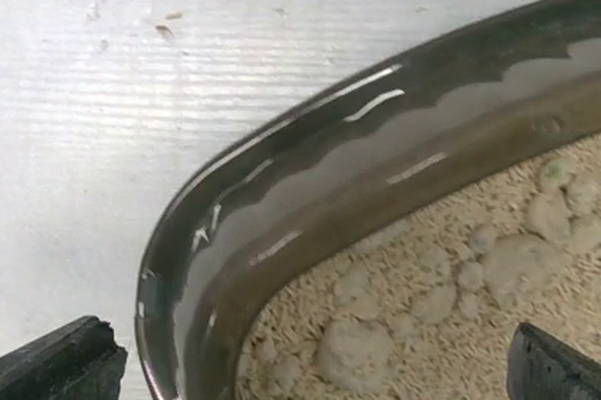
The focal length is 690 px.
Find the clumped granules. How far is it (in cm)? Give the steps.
Position in the image: (356, 350)
Endpoints: (318, 350), (387, 360)
Size in pixels = √((387 - 318)² + (360 - 350)²) = 70 px
Actual size ≈ 2.7 cm
Depth = focal length · actual size / size in pixels = 690 · 2.7 / 70 = 26.6 cm
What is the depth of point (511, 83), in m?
0.172
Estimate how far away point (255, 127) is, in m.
0.269
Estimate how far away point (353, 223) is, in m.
0.169
